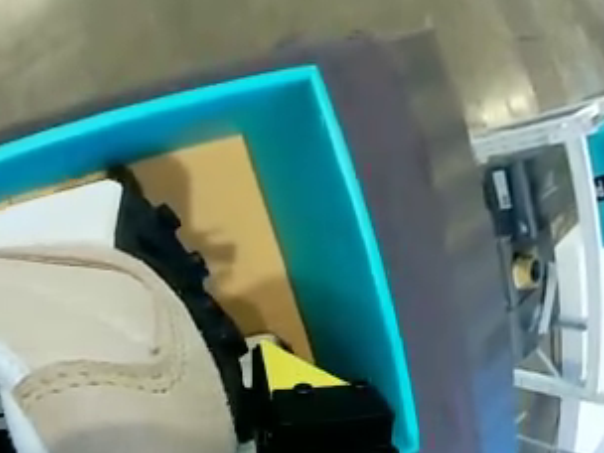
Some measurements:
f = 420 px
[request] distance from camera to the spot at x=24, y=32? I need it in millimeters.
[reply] 894 millimeters
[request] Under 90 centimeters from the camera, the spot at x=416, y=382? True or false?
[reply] true
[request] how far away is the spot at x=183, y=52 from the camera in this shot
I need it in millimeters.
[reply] 1125 millimeters
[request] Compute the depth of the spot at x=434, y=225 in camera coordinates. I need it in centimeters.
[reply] 48.8 centimeters
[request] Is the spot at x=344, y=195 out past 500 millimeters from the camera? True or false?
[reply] false
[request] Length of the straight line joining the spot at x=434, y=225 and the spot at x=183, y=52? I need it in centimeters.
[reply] 96.0 centimeters
